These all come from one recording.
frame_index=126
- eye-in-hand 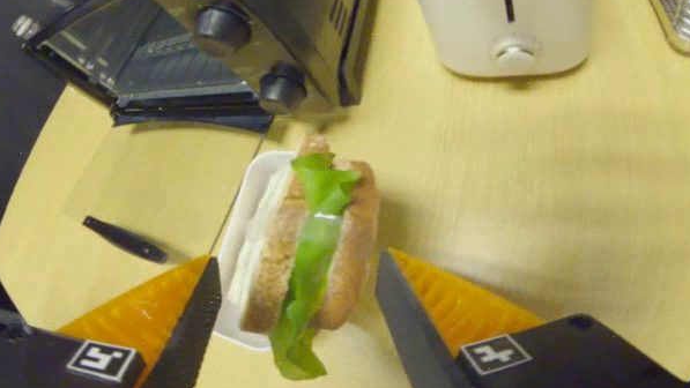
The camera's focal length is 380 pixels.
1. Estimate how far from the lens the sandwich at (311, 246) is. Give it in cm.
13.7 cm
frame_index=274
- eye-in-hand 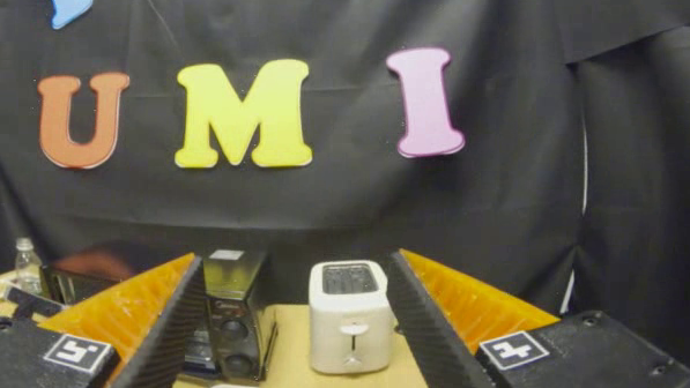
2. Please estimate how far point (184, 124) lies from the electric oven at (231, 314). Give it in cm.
61.8 cm
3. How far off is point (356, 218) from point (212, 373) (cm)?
52.4 cm
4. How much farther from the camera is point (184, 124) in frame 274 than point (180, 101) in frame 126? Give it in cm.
51.5 cm
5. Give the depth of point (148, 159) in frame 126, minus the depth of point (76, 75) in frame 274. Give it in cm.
-42.0 cm
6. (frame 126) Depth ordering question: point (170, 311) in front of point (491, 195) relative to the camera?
yes
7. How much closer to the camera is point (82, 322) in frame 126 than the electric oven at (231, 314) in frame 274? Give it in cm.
36.0 cm
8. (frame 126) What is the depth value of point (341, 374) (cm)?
21.7 cm
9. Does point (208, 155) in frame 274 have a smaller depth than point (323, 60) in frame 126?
no
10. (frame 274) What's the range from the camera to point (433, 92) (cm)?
85.2 cm
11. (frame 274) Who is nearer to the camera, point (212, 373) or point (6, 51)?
point (212, 373)
